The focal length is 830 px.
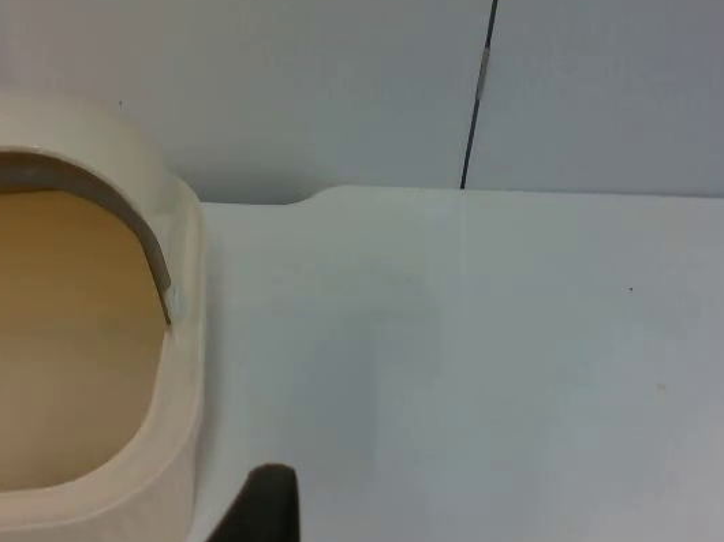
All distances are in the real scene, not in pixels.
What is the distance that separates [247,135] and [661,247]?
353 millimetres

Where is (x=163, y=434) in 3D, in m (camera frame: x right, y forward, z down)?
(-0.099, 0.408, 0.081)

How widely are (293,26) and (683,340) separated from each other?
37.0 cm

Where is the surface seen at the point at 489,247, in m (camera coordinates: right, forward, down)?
(0.105, 0.688, -0.019)

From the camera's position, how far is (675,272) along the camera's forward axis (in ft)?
2.224

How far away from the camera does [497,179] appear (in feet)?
2.381

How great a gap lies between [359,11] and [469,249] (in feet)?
0.682

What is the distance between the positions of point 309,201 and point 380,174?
0.066 meters

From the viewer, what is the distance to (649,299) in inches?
25.86

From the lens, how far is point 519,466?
0.555 m

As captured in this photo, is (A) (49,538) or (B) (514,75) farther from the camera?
(B) (514,75)

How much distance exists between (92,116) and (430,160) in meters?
0.357

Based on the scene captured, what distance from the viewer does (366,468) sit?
549 mm

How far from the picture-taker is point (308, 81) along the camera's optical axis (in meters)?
0.647

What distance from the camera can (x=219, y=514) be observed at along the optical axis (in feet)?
1.719

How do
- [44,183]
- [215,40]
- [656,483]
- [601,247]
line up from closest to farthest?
[44,183] < [656,483] < [215,40] < [601,247]

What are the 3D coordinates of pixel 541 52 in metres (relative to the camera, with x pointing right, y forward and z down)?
(0.131, 0.624, -0.160)

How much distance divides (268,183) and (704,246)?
0.369 metres

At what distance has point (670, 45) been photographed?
0.618m

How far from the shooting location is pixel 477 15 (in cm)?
60.1

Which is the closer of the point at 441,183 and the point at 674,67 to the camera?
the point at 674,67

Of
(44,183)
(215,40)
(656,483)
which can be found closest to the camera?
(44,183)

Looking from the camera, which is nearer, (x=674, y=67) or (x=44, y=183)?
(x=44, y=183)
